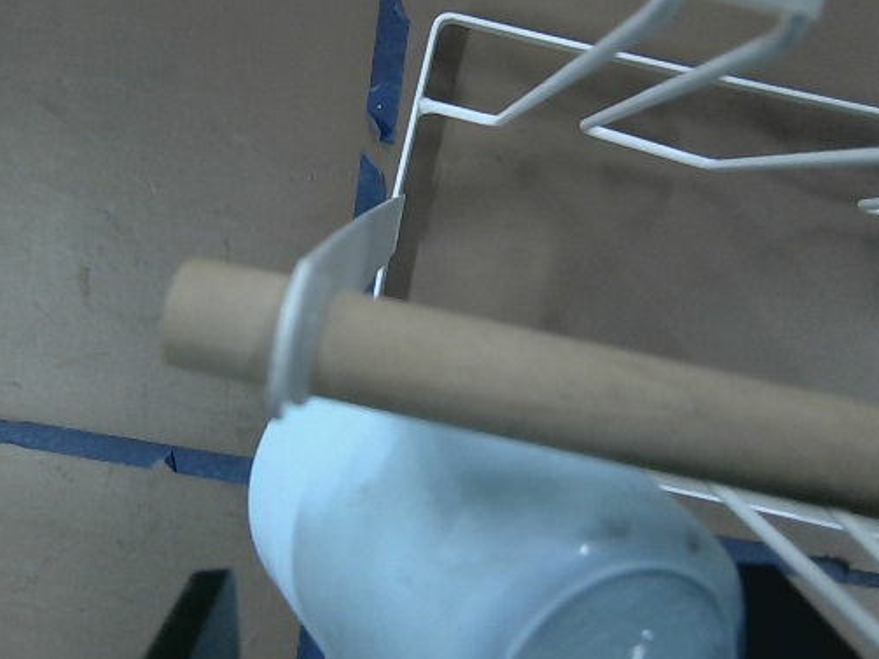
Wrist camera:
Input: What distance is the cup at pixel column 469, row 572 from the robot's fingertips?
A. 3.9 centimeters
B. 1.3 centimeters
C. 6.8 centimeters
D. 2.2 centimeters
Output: A. 3.9 centimeters
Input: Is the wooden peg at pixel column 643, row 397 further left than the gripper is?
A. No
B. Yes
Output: A. No
